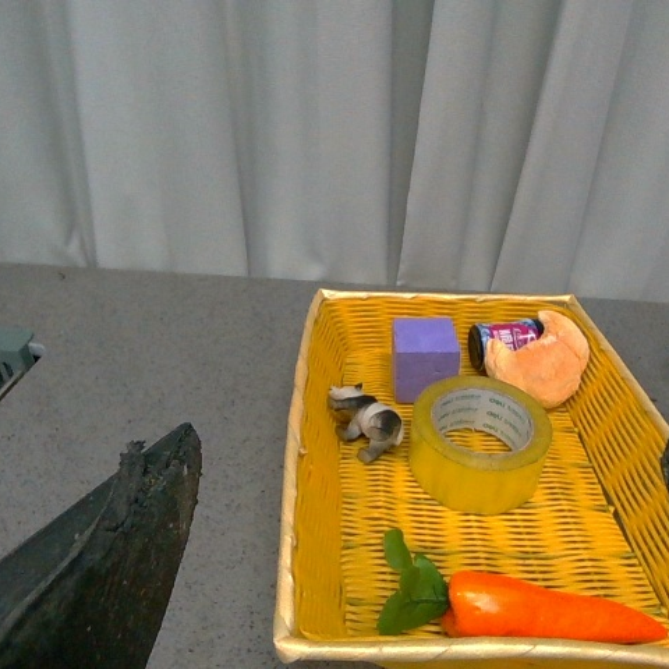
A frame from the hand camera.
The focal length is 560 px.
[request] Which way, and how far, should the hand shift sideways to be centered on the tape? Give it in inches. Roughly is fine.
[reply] 3 in right.
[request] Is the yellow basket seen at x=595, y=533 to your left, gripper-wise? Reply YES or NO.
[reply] NO
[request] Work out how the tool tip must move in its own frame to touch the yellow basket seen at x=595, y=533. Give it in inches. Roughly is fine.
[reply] 6 in right, 10 in down and 8 in forward.
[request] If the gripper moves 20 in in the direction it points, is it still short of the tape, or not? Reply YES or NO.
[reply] NO
